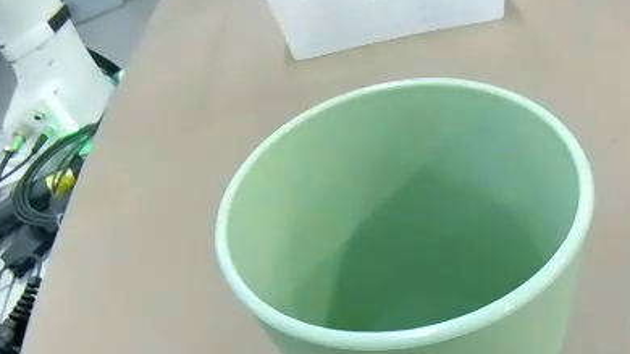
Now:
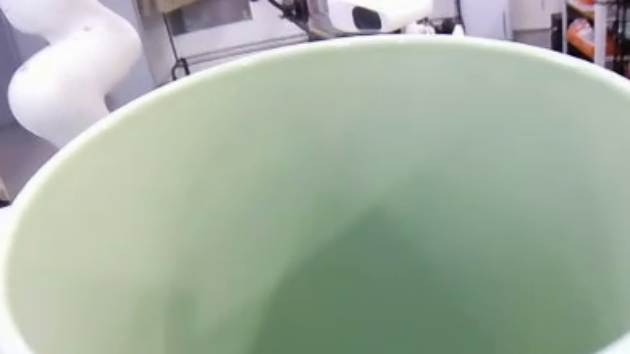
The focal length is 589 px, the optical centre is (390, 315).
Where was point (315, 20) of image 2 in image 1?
out of view
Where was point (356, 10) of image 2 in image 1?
out of view
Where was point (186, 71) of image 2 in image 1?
out of view
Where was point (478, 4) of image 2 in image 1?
out of view
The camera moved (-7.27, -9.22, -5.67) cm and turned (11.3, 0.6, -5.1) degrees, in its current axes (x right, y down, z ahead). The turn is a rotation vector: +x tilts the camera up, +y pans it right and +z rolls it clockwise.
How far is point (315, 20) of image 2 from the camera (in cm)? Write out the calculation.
In image 1: out of view, so can't triangulate
Depth by eye ≈ 48.7 cm
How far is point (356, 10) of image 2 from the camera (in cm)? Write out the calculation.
In image 1: out of view, so can't triangulate
Depth by eye ≈ 45.9 cm
